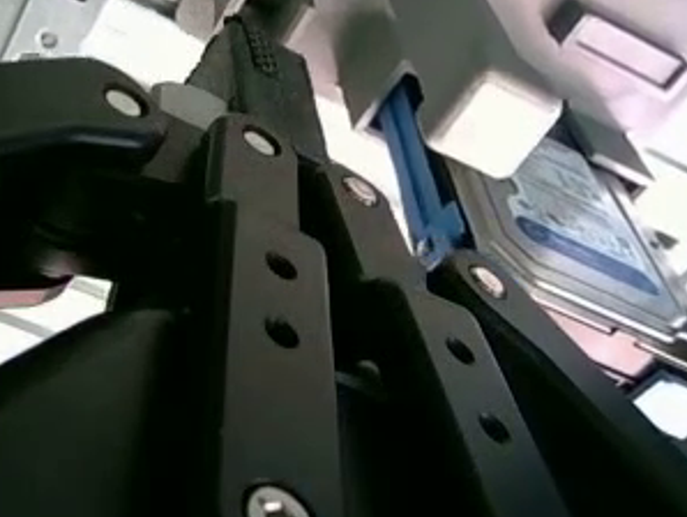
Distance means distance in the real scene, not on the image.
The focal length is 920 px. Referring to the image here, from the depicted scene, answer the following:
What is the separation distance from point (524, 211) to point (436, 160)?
3.3cm

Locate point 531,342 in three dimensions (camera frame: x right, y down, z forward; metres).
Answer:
(0.022, 0.010, 0.120)

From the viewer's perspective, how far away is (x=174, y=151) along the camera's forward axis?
0.399ft

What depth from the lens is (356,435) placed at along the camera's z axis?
94mm

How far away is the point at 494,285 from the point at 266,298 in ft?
0.154

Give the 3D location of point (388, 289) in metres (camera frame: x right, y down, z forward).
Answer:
(0.005, 0.003, 0.110)

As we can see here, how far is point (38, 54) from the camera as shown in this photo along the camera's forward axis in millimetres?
196

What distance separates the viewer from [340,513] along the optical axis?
74 mm

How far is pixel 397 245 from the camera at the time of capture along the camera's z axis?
125mm

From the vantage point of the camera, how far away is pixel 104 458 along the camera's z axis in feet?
0.246

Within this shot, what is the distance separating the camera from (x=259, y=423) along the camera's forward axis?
0.077 metres

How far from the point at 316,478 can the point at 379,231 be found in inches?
2.16

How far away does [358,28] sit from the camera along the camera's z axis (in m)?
0.380

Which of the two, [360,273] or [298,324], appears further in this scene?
[360,273]

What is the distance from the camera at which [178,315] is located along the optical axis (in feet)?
0.312

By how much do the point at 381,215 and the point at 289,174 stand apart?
0.053ft

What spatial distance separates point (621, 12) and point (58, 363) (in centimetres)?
35.2

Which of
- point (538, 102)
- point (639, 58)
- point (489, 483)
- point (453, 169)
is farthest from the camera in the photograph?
point (639, 58)

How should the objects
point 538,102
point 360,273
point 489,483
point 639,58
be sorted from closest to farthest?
point 489,483 → point 360,273 → point 538,102 → point 639,58

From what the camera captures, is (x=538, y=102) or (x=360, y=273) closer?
(x=360, y=273)

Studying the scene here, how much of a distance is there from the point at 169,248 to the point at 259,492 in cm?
5.0

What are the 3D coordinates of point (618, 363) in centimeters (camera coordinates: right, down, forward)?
(8.2, 3.1, 30.3)

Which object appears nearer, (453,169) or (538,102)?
(538,102)
